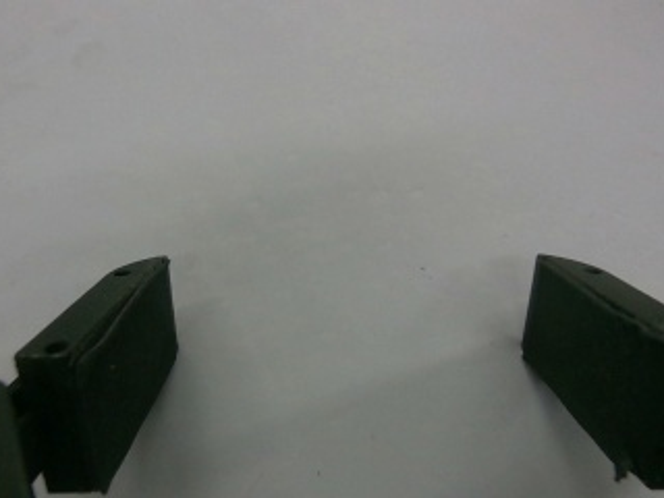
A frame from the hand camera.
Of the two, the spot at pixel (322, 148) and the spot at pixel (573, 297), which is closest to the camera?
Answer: spot at pixel (573, 297)
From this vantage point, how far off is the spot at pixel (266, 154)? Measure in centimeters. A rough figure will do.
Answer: 15
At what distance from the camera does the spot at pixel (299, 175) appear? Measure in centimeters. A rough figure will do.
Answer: 15
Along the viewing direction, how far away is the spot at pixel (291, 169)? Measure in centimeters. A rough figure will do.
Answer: 15
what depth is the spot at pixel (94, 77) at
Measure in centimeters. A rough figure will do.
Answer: 16
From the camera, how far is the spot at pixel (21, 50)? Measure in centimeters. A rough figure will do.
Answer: 17
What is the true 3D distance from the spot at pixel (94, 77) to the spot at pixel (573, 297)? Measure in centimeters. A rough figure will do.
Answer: 17
